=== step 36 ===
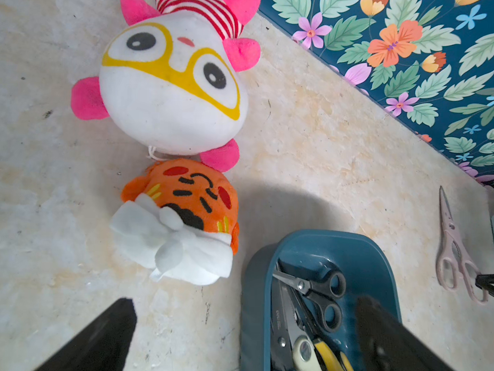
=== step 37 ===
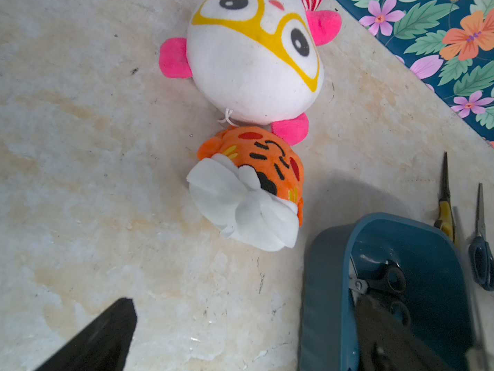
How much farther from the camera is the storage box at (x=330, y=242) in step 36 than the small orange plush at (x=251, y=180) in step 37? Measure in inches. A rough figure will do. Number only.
3
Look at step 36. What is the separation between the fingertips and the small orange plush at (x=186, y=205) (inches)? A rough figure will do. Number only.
4
